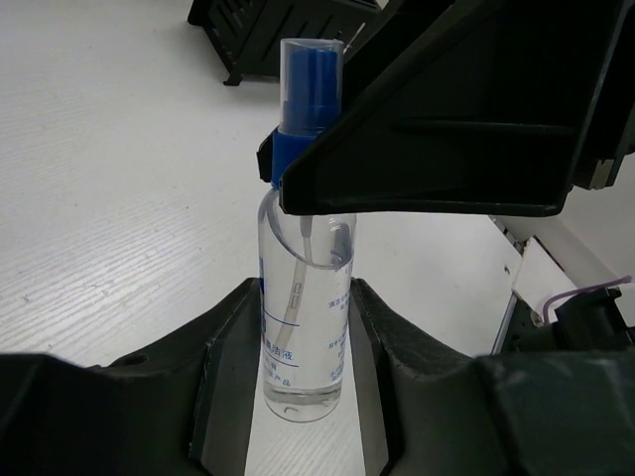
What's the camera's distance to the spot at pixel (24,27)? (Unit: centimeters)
34.0
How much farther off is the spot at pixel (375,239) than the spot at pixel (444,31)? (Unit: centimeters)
37.9
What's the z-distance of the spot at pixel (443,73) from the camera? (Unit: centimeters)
9.7
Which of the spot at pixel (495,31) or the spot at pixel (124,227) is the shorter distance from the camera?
spot at pixel (495,31)
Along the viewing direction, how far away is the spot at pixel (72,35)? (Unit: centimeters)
36.5
